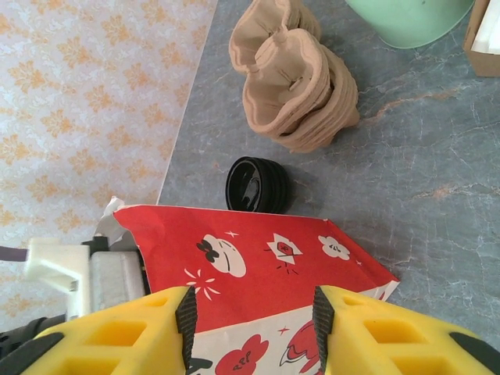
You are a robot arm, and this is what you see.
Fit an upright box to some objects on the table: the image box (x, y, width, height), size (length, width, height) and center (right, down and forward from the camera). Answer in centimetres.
1. black plastic cup: [226, 156, 65, 57]; [8.4, 7.3, 6.4]; [1.5, -0.2, 43.5] cm

